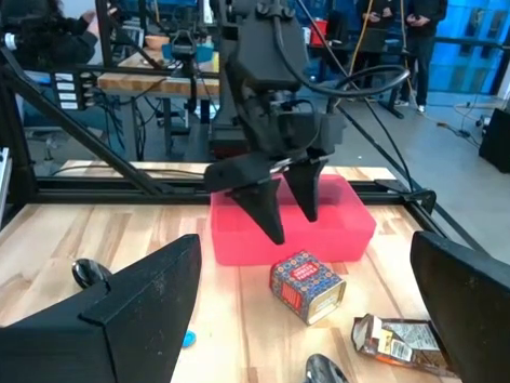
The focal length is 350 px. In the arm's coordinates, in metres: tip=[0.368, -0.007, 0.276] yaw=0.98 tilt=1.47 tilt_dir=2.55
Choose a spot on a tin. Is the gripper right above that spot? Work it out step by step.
Tin: at (306, 287)
Going straight down, the gripper lands: below the picture
Offset right in the picture ~ 0.031 m
Offset up in the picture ~ 0.252 m
Picture right, in the arm's axes = (cos(yaw), sin(yaw)) = (cos(0.98), sin(0.98)) = (0.557, 0.830)
Picture up, in the arm's axes = (-sin(yaw), cos(yaw)) = (-0.830, 0.557)
Move = offset right * picture right + offset up * picture up = 0.031 * (0.557, 0.830) + 0.252 * (-0.830, 0.557) = (-0.192, 0.166) m
Target = tip + move = (0.368, -0.007) + (-0.192, 0.166) = (0.176, 0.159) m
Length of the move = sqrt((-0.192)**2 + 0.166**2) = 0.254 m
Lined up (within 0.02 m)? 0.254 >= 0.02, so no
